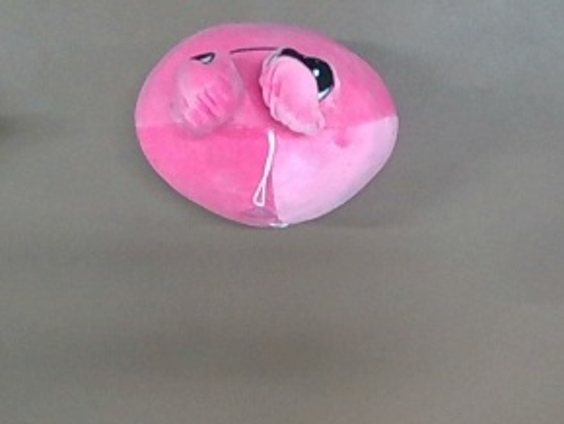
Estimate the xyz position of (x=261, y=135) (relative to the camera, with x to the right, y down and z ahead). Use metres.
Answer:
(-0.012, -0.050, 0.503)

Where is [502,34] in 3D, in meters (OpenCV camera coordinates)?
(0.181, -0.147, 0.607)

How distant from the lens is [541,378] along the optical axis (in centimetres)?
64.2

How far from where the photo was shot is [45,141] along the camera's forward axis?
0.682 m

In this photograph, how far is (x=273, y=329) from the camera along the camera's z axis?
0.675m

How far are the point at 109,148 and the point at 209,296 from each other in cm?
15.2

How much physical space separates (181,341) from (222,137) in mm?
248

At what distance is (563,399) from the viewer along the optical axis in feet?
2.105

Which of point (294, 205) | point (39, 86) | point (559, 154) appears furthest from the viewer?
point (39, 86)

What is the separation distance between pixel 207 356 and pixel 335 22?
312 mm

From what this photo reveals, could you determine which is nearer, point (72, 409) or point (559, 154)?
point (559, 154)

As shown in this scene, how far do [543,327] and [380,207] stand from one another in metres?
0.180

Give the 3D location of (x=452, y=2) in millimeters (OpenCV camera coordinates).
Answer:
(139, -171, 610)

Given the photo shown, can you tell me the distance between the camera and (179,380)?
695 mm

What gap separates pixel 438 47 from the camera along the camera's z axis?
617 millimetres

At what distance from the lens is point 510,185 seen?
2.044ft

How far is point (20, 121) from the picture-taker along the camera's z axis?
2.242 feet

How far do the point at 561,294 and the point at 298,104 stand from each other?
31.7 cm

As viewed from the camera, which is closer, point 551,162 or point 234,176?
point 234,176

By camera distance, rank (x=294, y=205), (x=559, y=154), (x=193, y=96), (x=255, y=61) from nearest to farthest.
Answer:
(x=193, y=96), (x=255, y=61), (x=294, y=205), (x=559, y=154)

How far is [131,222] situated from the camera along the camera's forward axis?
68.1 centimetres

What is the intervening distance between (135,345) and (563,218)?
395 mm
